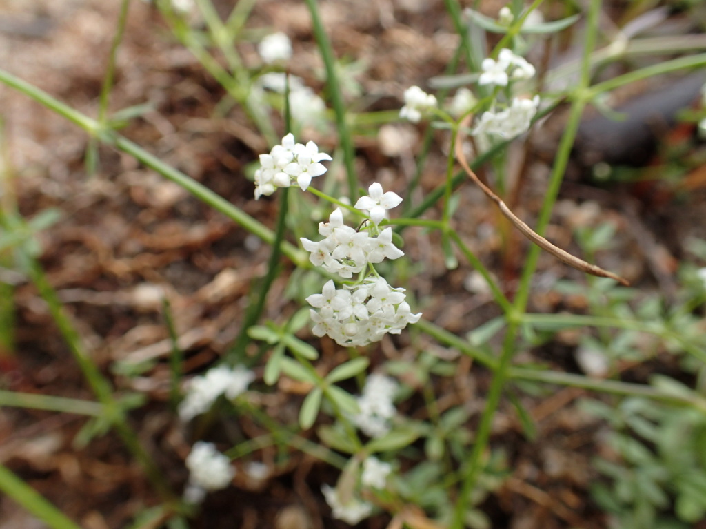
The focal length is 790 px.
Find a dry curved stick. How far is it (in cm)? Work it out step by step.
Pixel: (522, 224)
Edges: (454, 149), (627, 285)
Size in pixels = sqrt((627 - 454)**2 + (285 - 149)**2) = 220 px
Actual size ~ 1.7 cm
Distance from the camera = focal length * actual size / size in pixels = 790 * 1.7 / 220 = 6.1 cm
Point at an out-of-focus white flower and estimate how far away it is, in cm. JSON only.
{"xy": [213, 388], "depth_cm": 8.4}
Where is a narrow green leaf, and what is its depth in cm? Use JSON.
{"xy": [393, 441], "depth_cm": 7.8}
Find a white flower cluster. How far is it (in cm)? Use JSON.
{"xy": [360, 313], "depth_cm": 6.0}
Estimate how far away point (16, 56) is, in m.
0.119
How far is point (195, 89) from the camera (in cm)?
11.5
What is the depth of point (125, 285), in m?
0.102
